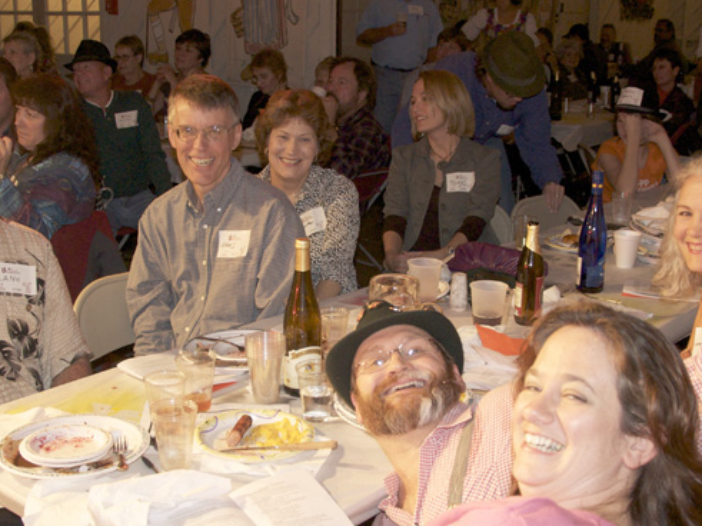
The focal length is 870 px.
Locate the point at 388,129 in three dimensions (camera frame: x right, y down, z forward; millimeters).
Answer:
(353, -1254, 8215)

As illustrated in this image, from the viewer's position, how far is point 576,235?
11.8 feet

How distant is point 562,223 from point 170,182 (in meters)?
2.54

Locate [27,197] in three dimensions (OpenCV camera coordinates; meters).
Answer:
(-1.16, -0.23, 3.19)

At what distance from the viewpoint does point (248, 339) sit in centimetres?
203

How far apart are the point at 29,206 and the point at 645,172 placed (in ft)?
10.3

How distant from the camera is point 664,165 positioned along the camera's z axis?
15.6ft

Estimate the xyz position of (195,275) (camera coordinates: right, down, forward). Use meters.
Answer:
(-0.52, 0.04, 2.91)

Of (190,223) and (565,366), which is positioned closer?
(565,366)

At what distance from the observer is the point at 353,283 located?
3262mm

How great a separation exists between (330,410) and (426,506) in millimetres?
458

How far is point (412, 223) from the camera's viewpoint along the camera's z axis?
419 cm

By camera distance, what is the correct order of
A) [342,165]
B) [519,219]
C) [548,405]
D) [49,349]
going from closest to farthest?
[548,405] < [49,349] < [519,219] < [342,165]

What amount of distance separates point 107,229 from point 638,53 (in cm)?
1330

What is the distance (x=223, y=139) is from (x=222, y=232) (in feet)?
1.02

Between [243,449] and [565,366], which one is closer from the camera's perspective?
[565,366]

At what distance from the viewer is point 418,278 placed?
9.04 feet

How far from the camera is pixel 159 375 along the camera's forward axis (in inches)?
75.3

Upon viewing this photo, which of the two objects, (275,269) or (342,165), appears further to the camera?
(342,165)

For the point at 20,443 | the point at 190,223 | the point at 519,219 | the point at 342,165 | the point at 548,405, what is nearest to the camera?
the point at 548,405

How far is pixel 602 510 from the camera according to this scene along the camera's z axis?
4.03ft

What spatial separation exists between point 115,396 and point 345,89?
382cm

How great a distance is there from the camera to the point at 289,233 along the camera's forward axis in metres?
2.88
